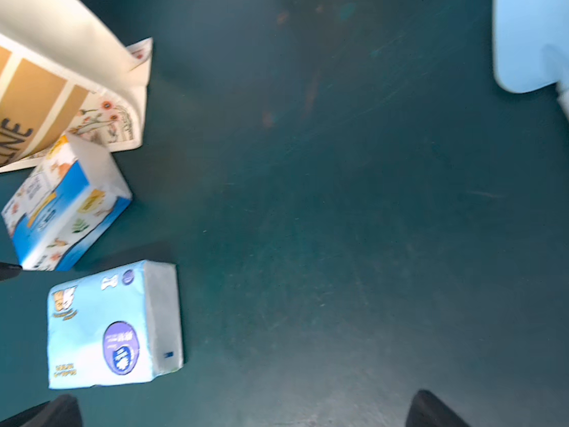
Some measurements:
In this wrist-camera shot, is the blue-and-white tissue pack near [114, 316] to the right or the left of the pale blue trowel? Left.
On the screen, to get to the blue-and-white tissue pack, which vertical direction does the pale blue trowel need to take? Down.
